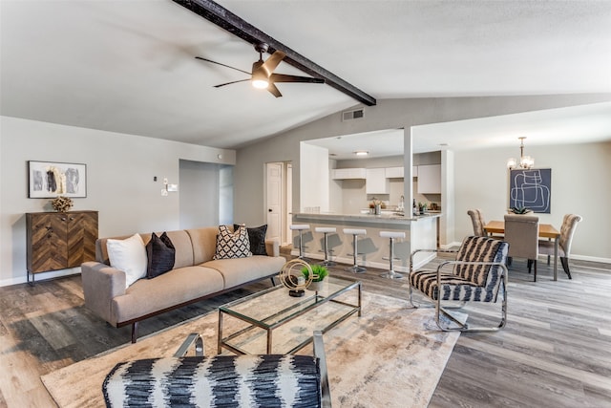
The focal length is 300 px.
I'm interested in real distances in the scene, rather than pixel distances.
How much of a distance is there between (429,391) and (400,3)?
112 inches

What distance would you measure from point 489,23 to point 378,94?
2642mm

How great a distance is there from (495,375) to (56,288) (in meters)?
5.32

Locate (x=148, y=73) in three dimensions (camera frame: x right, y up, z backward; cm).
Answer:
(-191, 159, -364)

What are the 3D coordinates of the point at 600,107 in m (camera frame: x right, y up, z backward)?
(3.67, 1.20, -3.72)

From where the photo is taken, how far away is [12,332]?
9.41 ft

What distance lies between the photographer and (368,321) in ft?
10.2

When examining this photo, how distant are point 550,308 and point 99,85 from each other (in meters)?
6.08

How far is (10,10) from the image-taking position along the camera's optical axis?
242 cm

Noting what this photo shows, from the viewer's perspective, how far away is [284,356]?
39.4 inches

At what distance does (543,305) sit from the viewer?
141 inches

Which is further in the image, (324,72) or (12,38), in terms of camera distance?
(324,72)

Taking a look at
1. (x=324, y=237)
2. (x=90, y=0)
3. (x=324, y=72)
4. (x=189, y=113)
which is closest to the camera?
(x=90, y=0)

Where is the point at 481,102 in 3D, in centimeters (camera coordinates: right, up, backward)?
(255, 147, -434)

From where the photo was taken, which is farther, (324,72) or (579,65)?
(324,72)

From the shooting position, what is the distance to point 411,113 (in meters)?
5.02

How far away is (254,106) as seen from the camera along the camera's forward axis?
16.6 ft

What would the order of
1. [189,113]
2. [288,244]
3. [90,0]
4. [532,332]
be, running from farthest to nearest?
[288,244], [189,113], [532,332], [90,0]

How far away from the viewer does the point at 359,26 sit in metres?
2.76

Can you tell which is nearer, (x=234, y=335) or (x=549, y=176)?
(x=234, y=335)

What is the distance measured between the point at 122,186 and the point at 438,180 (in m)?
7.03

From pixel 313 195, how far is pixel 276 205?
122cm

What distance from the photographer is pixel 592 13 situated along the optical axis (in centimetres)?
212
